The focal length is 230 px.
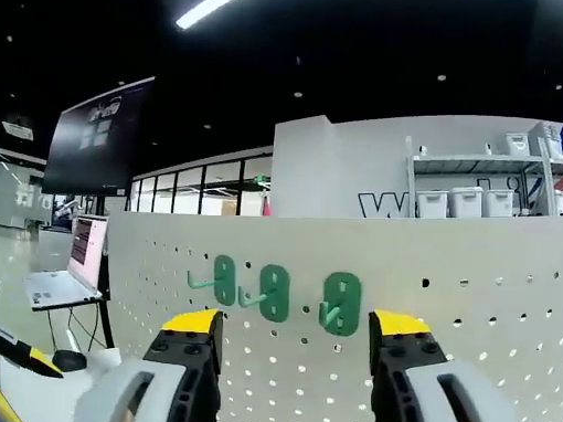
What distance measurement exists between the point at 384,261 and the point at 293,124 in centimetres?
306.5

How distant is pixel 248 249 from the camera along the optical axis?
7.20 inches

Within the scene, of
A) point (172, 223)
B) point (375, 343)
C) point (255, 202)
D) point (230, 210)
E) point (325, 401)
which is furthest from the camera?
point (230, 210)

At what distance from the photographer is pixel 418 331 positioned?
0.076m

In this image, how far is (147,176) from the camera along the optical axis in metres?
5.337

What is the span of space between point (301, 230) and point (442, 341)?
0.124 metres

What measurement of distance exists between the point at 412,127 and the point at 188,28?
2542 mm

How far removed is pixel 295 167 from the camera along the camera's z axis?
9.333ft

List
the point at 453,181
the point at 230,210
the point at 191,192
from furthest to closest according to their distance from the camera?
the point at 191,192
the point at 230,210
the point at 453,181

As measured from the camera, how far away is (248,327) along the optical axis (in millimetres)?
176

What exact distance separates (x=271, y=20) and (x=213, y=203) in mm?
3370

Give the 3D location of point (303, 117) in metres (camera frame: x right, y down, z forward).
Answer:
(0.280, -1.238, 2.922)

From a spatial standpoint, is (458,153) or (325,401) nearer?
(325,401)

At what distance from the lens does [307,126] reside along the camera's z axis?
9.374ft

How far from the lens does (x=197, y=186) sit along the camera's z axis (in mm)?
4524

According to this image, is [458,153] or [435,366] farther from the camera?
[458,153]

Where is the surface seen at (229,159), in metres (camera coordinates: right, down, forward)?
(-0.931, -0.902, 3.995)

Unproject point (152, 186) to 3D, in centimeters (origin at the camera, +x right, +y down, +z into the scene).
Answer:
(-330.7, -61.2, 533.2)

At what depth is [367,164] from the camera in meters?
2.564

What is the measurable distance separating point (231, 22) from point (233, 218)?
2288 mm

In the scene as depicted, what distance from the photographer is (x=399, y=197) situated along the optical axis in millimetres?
2350

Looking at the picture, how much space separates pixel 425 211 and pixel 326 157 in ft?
4.457

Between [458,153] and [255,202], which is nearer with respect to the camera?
[458,153]
